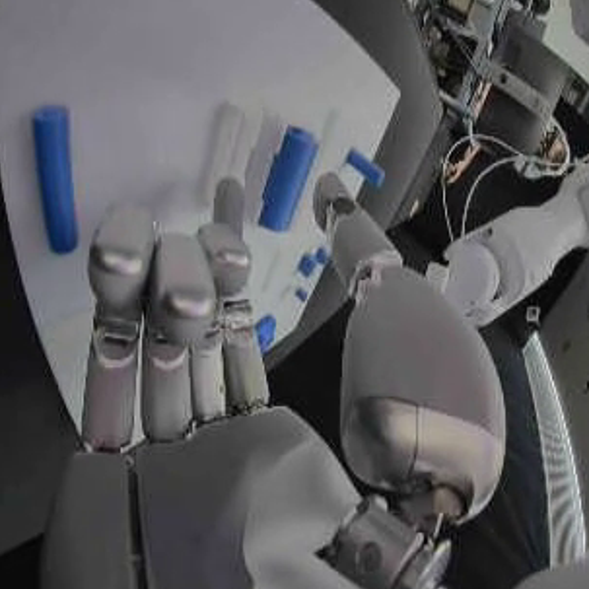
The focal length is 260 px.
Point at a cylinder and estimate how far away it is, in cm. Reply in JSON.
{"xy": [284, 177], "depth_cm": 17.6}
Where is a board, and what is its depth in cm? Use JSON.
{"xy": [140, 10], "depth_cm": 8.2}
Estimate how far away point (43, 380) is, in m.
0.139
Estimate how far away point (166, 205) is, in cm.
14.7
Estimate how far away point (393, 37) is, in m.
0.223
